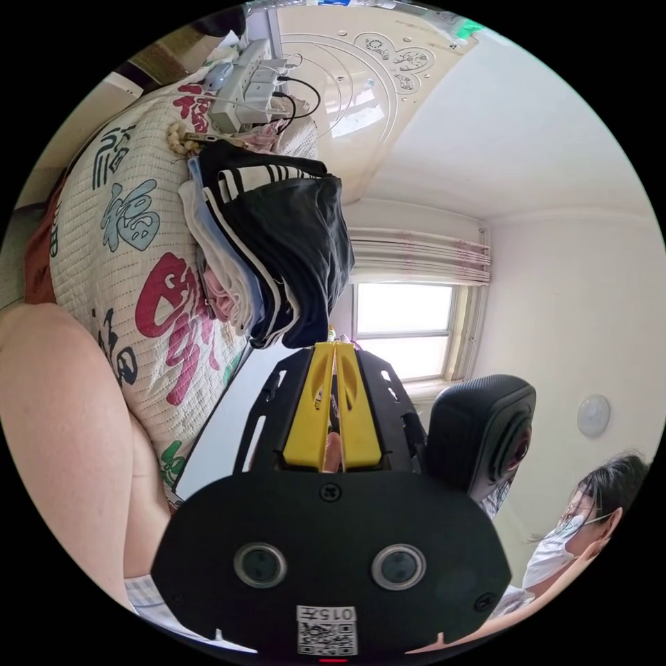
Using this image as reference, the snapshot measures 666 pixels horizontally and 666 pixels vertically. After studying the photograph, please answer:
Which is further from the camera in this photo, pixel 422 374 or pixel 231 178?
pixel 422 374

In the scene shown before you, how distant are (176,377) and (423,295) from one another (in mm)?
3477

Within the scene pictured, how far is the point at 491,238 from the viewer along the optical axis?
240.7 centimetres

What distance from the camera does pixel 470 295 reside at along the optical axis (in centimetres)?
299.3

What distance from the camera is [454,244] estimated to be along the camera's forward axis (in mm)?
2549

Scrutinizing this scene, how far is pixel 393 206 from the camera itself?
8.006ft

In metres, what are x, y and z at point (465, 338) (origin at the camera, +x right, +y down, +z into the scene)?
(2.524, -0.030, 3.281)

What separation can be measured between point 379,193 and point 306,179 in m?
2.581

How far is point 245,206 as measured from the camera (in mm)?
232

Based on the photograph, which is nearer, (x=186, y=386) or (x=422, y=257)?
(x=186, y=386)

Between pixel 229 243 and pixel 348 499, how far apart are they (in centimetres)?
33.7

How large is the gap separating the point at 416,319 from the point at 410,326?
16.8 cm

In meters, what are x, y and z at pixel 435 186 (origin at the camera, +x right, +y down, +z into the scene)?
(1.233, -1.877, 1.751)

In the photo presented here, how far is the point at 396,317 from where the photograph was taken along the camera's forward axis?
323.1 cm

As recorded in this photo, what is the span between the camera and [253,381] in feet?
2.174

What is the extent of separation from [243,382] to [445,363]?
396.8cm

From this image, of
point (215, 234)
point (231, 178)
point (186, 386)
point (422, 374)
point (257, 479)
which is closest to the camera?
point (257, 479)

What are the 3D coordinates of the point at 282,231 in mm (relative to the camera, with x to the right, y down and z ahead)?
(-84, -175, 280)

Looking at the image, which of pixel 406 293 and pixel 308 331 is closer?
pixel 308 331

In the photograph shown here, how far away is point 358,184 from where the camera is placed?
1.837 m

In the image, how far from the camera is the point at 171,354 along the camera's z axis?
29.0cm

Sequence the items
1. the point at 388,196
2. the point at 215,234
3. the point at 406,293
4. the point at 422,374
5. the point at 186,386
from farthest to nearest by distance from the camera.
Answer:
the point at 422,374 → the point at 406,293 → the point at 388,196 → the point at 186,386 → the point at 215,234

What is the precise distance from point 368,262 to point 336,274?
96.86 inches
